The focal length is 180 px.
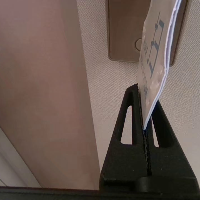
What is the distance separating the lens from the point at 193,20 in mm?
143

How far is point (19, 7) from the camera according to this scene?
0.271 meters

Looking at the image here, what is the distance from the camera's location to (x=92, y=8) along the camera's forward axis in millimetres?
160

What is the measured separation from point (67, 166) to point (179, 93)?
48.7 centimetres

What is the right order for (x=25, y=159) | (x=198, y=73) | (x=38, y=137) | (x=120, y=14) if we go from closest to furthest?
(x=120, y=14)
(x=198, y=73)
(x=38, y=137)
(x=25, y=159)

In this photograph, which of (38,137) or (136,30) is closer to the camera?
(136,30)

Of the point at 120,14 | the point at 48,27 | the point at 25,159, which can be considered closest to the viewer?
the point at 120,14

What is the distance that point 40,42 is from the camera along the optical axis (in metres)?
0.299

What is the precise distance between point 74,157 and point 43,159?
13.6 centimetres

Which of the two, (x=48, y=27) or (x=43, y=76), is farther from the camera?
(x=43, y=76)

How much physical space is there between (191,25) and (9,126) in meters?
0.516

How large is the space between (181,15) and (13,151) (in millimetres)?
630

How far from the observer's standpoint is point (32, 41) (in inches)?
11.91

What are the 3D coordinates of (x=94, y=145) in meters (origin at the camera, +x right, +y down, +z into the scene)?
(-0.012, 0.114, 0.451)

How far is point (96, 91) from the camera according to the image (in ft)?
0.752

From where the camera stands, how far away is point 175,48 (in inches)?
5.73

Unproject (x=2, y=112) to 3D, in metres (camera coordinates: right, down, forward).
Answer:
(-0.246, 0.031, 0.484)

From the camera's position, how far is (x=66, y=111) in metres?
0.391

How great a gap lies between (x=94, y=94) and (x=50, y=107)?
0.197 meters

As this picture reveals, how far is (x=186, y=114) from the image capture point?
211 mm

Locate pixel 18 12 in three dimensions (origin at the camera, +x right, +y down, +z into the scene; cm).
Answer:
(-11.9, -12.8, 27.6)

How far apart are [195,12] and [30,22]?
0.235 meters

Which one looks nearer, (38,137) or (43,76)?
(43,76)
